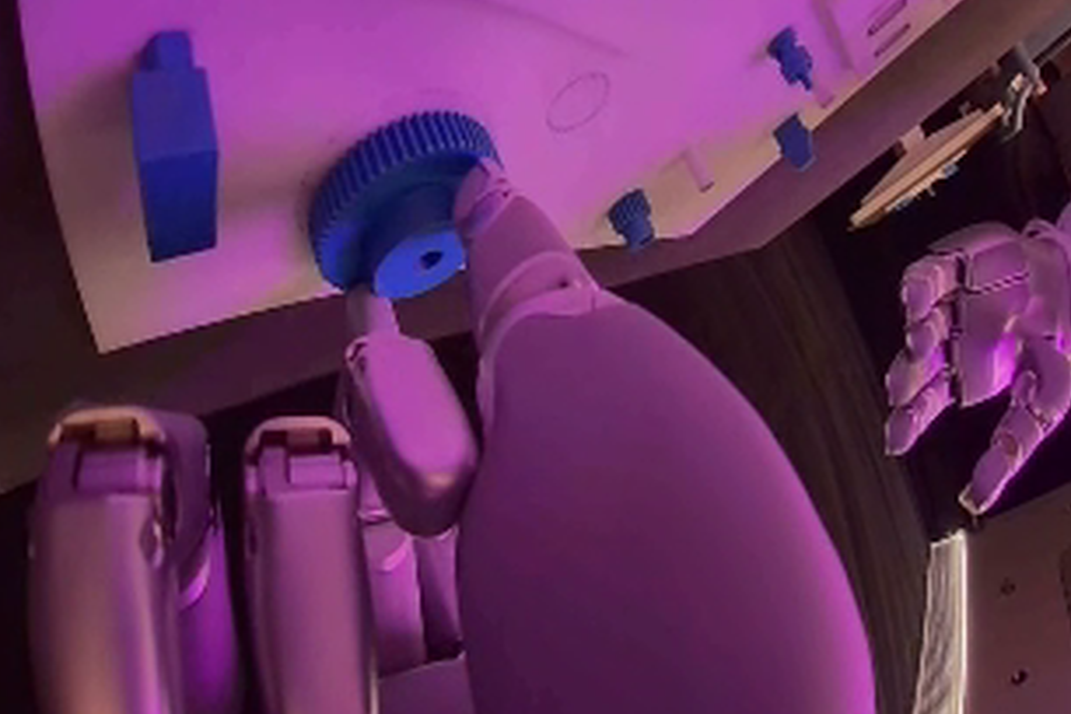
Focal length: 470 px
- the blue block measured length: 3.1 cm
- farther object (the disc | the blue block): the disc
